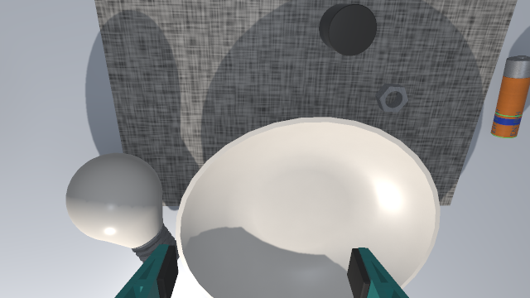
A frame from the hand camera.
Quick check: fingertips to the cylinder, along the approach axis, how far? 7.6 centimetres
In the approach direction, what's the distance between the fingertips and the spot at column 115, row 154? 7.6 centimetres
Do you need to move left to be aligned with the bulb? yes
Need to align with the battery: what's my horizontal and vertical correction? right 15.4 centimetres / up 4.0 centimetres
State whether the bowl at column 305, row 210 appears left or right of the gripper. right
